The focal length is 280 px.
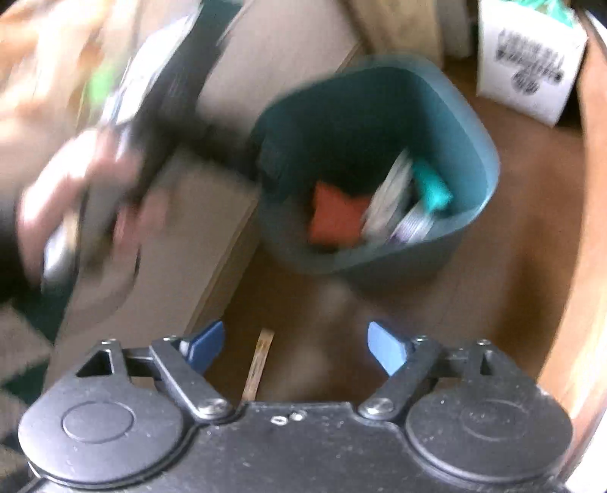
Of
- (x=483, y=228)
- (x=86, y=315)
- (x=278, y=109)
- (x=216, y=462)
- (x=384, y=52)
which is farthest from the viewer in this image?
(x=384, y=52)

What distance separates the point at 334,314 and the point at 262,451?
50.7 cm

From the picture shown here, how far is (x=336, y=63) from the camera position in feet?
1.808

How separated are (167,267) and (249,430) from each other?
481mm

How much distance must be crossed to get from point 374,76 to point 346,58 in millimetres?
401

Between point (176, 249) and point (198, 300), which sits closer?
point (176, 249)

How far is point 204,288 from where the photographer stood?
590 mm

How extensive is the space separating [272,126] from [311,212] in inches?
5.90

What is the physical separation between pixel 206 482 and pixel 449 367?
0.262 feet

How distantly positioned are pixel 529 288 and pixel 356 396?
0.396m

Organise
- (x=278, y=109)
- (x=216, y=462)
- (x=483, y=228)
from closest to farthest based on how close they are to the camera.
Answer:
(x=216, y=462) < (x=278, y=109) < (x=483, y=228)

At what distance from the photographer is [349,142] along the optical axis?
385 millimetres

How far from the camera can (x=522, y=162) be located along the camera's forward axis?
43.4 cm

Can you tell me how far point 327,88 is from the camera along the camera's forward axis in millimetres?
300

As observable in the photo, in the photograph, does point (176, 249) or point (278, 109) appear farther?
point (176, 249)

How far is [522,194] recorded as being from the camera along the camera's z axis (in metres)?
0.428

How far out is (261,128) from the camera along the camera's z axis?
307mm

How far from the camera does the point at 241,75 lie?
38.9 cm

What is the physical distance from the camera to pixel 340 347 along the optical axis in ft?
1.708

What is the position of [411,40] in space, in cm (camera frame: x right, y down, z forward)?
(27.5, -51.4, 47.2)

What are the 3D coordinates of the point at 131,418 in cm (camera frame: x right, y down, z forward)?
(-3.5, 3.4, 4.6)

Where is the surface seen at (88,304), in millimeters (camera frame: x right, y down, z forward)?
(-329, 71, 360)

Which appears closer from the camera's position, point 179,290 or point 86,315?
point 86,315
